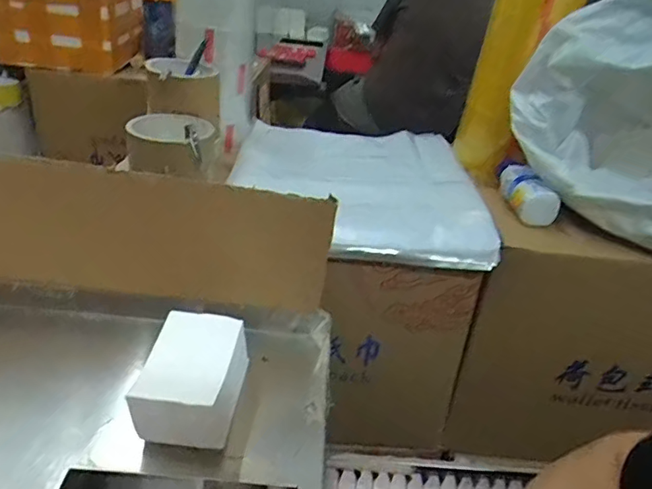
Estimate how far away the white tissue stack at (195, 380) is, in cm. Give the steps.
Opposite edges: (187, 311), (187, 447)
Real size: about 11.5 cm
Size in the image = 447 - 311 = 136 px
Focal length: about 510 px
Depth = focal length * real size / size in the image = 510 * 11.5 / 136 = 43.1 cm
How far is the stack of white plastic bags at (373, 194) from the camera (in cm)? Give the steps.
Opposite edges: (226, 181), (488, 209)
Real size: about 38.3 cm
Size in the image = sqrt((488 - 226)^2 + (209 - 181)^2) = 263 px
Depth = focal length * real size / size in the image = 510 * 38.3 / 263 = 74.3 cm
